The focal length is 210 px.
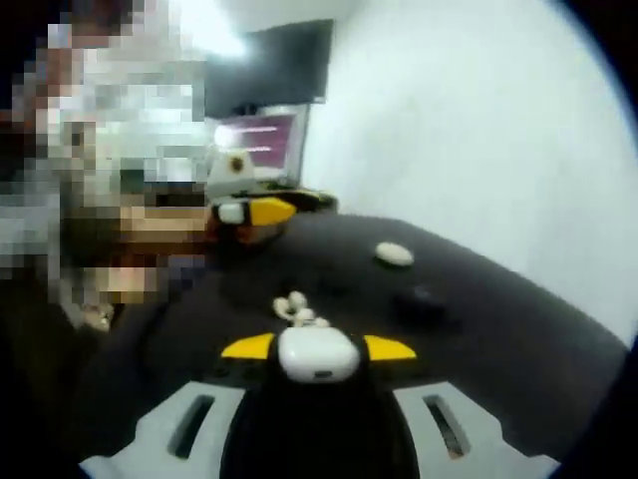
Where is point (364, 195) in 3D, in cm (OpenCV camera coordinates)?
(22.8, -23.2, 104.4)

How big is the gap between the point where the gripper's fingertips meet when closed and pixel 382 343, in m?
0.04

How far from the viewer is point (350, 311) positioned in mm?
196

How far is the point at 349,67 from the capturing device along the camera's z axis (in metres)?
1.07

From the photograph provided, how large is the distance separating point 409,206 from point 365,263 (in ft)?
1.70

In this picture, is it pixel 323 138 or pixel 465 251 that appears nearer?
pixel 465 251

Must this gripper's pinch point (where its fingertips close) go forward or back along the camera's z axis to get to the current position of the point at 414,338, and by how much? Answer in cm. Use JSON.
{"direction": "forward", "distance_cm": 3.0}

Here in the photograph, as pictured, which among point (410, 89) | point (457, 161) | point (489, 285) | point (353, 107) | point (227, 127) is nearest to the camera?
point (489, 285)

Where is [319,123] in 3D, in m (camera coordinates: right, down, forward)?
(0.000, -1.047, 1.680)

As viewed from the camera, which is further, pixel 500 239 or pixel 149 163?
pixel 149 163

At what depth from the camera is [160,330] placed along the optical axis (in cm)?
12.6

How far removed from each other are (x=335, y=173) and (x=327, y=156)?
8.75 inches

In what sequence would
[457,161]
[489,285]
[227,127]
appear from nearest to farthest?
[489,285] → [457,161] → [227,127]

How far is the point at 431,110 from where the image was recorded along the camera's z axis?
55.6cm

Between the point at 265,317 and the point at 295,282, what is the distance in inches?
2.93

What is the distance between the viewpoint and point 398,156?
0.77 metres

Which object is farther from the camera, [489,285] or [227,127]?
[227,127]

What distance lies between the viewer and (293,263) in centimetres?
29.3

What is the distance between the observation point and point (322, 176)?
160.4cm

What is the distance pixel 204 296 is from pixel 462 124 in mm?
722

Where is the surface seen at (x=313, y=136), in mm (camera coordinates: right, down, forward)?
(-57, -990, 1833)

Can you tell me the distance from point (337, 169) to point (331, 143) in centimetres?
24.4

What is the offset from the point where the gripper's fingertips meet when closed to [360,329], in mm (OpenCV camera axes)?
(24, 22, 42)

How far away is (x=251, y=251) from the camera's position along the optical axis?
31.7 centimetres

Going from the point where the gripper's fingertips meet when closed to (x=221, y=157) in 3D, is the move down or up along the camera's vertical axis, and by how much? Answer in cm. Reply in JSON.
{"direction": "up", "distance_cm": 16.9}

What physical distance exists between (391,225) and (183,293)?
628mm

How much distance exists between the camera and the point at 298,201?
25.1 centimetres
